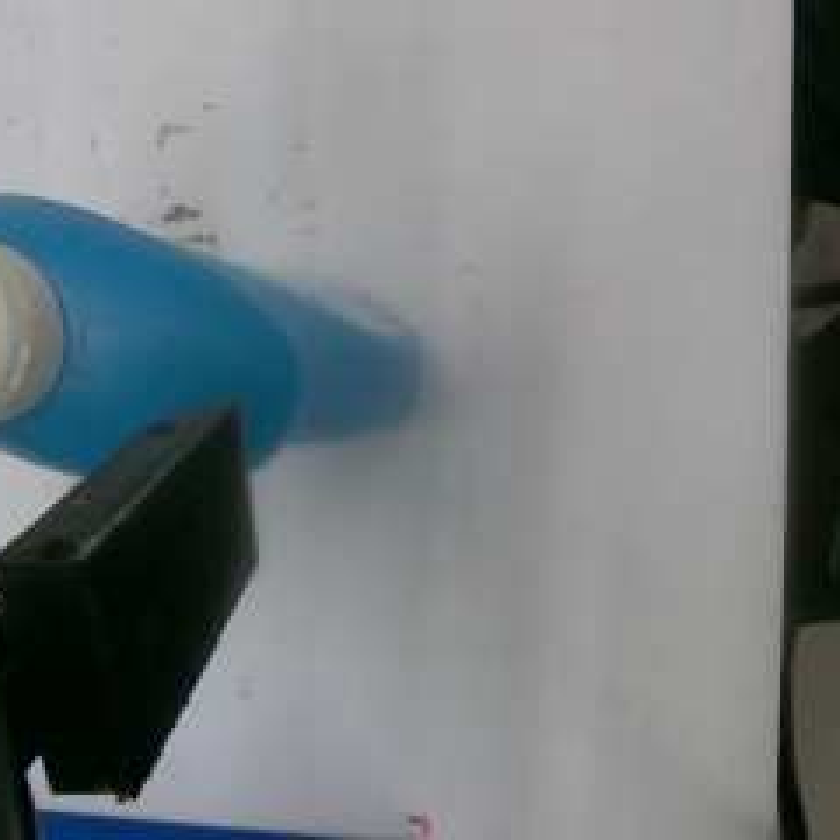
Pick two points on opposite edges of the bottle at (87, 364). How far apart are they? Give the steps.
Real span ≈ 4.9 cm
Opposite edges: (58, 466), (128, 224)
Span in the image = sqrt((128 - 58)^2 + (466 - 224)^2) = 252 px
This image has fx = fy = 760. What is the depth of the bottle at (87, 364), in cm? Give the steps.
Distance from the camera = focal length * real span / span in the image = 760 * 4.9 / 252 = 14.8 cm
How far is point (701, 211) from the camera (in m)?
0.285
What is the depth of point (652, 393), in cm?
29.4
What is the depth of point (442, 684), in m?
0.315
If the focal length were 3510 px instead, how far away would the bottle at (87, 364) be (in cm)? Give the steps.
Distance from the camera = focal length * real span / span in the image = 3510 * 4.9 / 252 = 68.2 cm
